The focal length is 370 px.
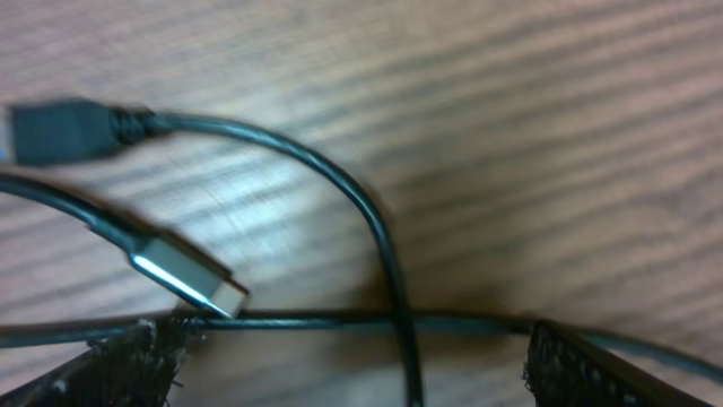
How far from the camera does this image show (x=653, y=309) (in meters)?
0.108

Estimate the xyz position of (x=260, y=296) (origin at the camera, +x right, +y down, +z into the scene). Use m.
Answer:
(-0.028, 0.027, 0.104)

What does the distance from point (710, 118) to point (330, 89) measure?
0.373 ft

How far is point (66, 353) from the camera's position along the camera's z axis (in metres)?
0.101

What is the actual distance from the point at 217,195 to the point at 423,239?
60 mm

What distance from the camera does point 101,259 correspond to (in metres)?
0.102

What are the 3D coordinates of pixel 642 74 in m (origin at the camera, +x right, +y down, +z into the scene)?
(0.085, -0.038, 0.108)

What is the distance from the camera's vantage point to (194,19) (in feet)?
0.338

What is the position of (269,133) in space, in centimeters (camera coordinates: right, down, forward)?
(-2.5, -1.9, 10.2)

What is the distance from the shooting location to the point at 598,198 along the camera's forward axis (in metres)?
0.108

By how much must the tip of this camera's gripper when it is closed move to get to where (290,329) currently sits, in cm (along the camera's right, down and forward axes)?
(-1.9, 0.1, 0.9)

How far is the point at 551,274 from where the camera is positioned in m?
0.107

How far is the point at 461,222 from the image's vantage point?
0.348 feet

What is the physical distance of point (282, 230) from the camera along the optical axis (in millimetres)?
104

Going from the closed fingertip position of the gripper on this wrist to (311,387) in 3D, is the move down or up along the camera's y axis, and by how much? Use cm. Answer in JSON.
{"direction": "down", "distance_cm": 1.8}

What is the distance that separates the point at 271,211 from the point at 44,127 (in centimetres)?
6.4

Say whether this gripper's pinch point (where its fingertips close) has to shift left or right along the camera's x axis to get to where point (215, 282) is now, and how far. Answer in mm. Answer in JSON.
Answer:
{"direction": "left", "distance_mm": 39}

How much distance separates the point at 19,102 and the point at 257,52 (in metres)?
0.067

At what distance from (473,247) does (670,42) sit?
0.279ft

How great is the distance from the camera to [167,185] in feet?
0.337

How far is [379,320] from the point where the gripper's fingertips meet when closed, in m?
0.012

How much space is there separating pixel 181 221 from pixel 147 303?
0.025m
